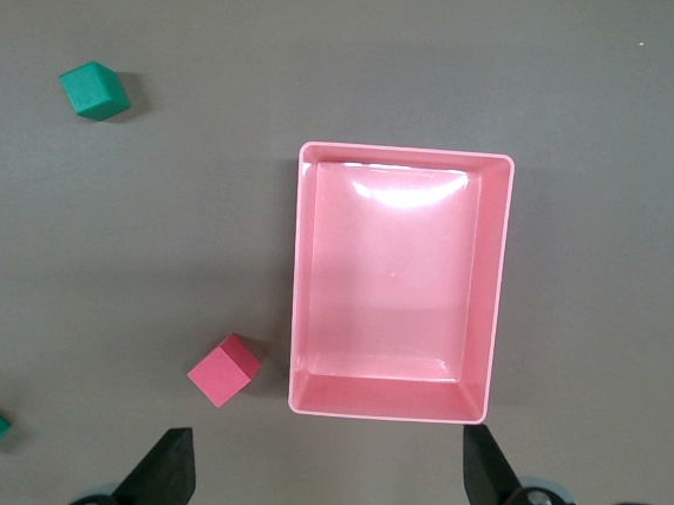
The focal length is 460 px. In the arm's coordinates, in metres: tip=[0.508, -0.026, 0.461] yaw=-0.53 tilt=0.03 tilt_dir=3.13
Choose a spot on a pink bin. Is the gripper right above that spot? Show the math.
Pink bin: pixel (492, 289)
Where the gripper would land: (358, 266)
Gap right in the picture ≈ 0.163 m
Gap up in the picture ≈ -0.021 m
Picture right, in the arm's axes = (cos(yaw), sin(yaw)) = (cos(-0.53), sin(-0.53)) = (0.863, -0.506)
Picture up, in the arm's axes = (-sin(yaw), cos(yaw)) = (0.506, 0.863)
Move = gap right × picture right + gap up × picture up = 0.163 × (0.863, -0.506) + (-0.021) × (0.506, 0.863) = (0.130, -0.101) m
New position = tip + move = (0.508, -0.026) + (0.130, -0.101) = (0.638, -0.127) m
Distance to move = √(0.130² + (-0.101)²) = 0.165 m
Lined up (within 0.02 m)? 0.165 ≥ 0.02, so no
